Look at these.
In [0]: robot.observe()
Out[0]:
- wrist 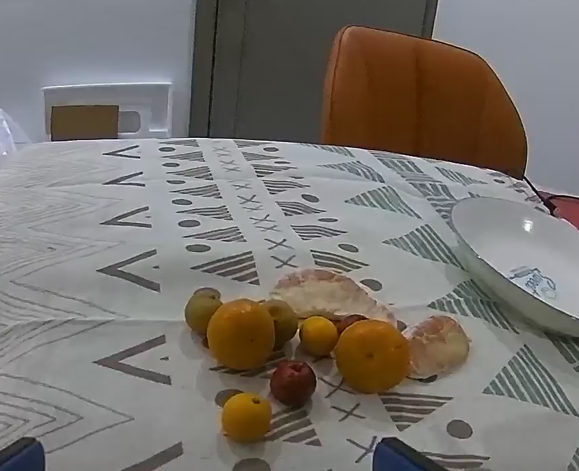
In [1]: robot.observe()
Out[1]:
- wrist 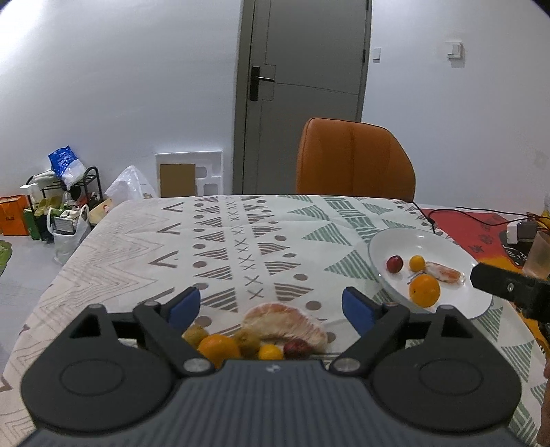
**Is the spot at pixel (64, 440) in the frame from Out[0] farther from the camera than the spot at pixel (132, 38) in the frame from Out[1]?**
no

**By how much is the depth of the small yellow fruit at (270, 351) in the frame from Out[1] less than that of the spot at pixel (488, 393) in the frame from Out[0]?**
83 mm

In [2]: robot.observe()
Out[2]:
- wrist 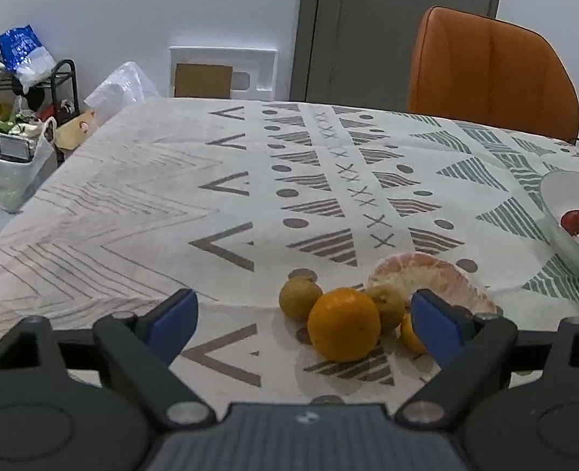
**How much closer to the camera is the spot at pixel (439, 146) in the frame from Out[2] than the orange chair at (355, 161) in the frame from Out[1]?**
390 mm

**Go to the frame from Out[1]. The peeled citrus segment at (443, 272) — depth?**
315 mm

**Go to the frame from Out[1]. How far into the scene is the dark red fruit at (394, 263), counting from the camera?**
330 mm

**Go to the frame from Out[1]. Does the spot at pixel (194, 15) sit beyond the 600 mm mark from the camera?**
yes

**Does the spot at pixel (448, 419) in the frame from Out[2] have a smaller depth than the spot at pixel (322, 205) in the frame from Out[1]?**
yes

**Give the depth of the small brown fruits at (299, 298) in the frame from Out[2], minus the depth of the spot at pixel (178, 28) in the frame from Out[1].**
-927 mm

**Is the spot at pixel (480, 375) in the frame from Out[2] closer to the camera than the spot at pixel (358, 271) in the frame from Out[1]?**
yes

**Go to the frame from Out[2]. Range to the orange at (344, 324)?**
194 mm

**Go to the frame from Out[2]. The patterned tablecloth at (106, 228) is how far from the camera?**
274 mm

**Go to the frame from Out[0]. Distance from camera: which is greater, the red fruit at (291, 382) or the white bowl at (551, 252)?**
the white bowl

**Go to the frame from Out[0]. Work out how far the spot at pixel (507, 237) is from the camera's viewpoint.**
476 mm

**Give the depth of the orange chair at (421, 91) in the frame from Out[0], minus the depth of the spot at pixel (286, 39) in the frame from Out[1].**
-363 mm

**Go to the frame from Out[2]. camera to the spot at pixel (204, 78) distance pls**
1567 mm

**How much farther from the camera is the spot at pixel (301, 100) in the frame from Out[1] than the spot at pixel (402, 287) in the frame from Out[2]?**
1288 mm

